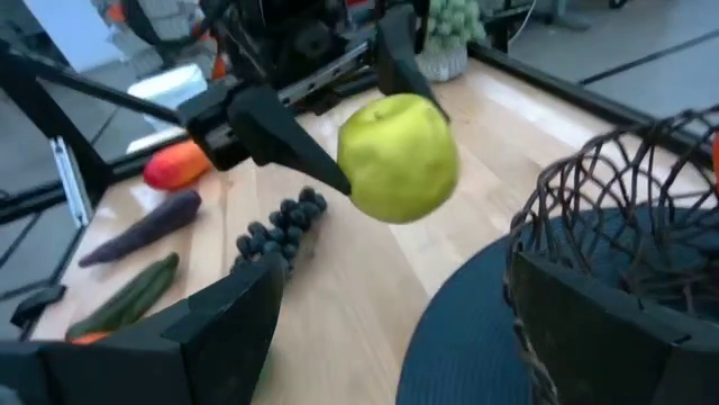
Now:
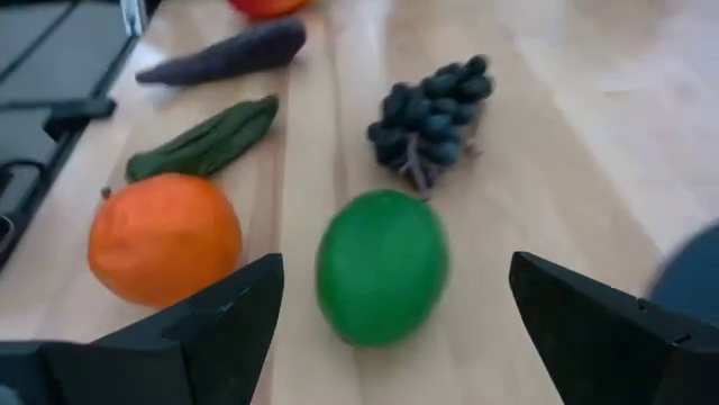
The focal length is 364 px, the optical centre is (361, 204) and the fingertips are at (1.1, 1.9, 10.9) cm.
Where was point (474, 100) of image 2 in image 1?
[301, 221]
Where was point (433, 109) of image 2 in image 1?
[267, 238]
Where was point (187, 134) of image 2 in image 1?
[110, 300]
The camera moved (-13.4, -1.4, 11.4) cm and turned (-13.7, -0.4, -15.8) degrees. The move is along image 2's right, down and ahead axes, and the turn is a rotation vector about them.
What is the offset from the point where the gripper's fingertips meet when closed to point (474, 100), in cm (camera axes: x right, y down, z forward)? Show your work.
In image 1: (301, 221)
Lens distortion: small
Without the rotation = (301, 221) rotated by (13.7, 0.4, 15.8) degrees = (312, 117)
Shift in x = 312 - 474 = -162 px
Pixels from centre = 312 - 361 = -49 px
Depth = (focal length × move right - pixels from centre × move ahead) / shift = (364 × (-13.4) - (-49) × 11.4) / (-162) = (-4877.6 - (-558.6)) / (-162) = -4319 / (-162) = 26.7 cm
Right of the camera = (x - centre x) × depth / focal length = (474 - 361) × 26.7 / 364 = 8.3 cm
Down from the camera = (y - centre y) × depth / focal length = (100 - 204) × 26.7 / 364 = -7.6 cm
Offset = (right, down, depth) - fingertips = (8.3, -7.6, 26.7) - (1.1, 1.9, 10.9) = (7.2, -9.5, 15.8) cm
Between the fingers? no
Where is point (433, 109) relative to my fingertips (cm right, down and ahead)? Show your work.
In image 1: (267, 238)
Lens distortion: small
Without the rotation = (267, 238) rotated by (13.7, 0.4, 15.8) degrees = (275, 125)
Shift in x = 275 - 433 = -158 px
Pixels from centre = 275 - 361 = -86 px
Depth = (focal length × move right - pixels from centre × move ahead) / shift = (364 × (-13.4) - (-86) × 11.4) / (-158) = (-4877.6 - (-980.4)) / (-158) = -3897.2 / (-158) = 24.7 cm
Right of the camera = (x - centre x) × depth / focal length = (433 - 361) × 24.7 / 364 = 4.9 cm
Down from the camera = (y - centre y) × depth / focal length = (109 - 204) × 24.7 / 364 = -6.4 cm
Offset = (right, down, depth) - fingertips = (4.9, -6.4, 24.7) - (1.1, 1.9, 10.9) = (3.8, -8.3, 13.8) cm
Between the fingers? no
